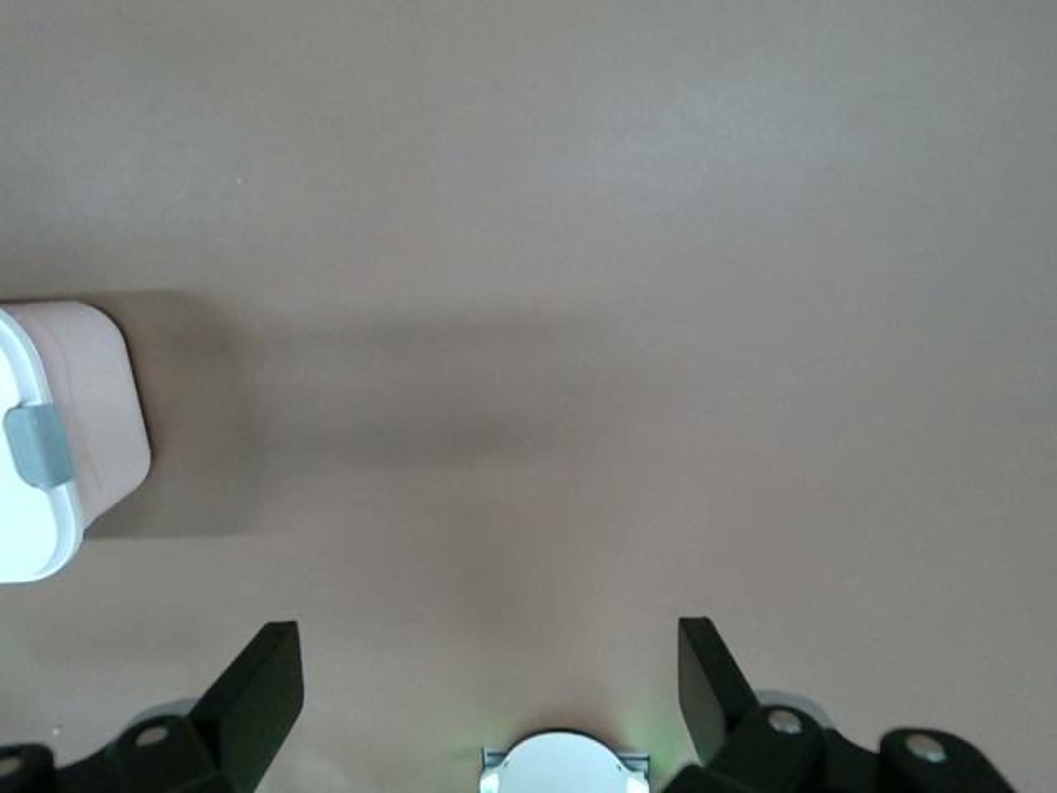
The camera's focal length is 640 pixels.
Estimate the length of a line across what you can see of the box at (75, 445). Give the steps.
Actual size ≈ 22.2 cm
Edges: (75, 303), (75, 552)
Size in pixels = 552 - 303 = 249 px
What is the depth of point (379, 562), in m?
0.660
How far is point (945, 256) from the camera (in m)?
0.532
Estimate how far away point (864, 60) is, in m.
0.498
